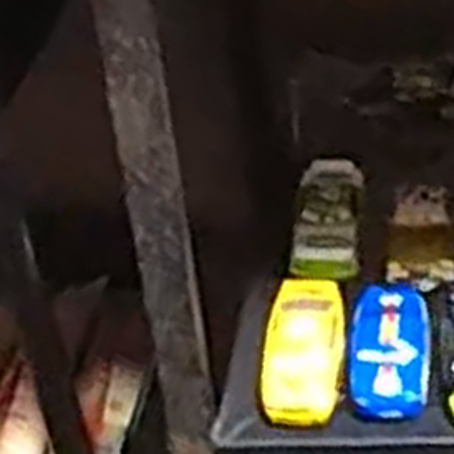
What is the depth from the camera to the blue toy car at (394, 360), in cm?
61.9
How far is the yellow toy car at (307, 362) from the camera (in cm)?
61.9
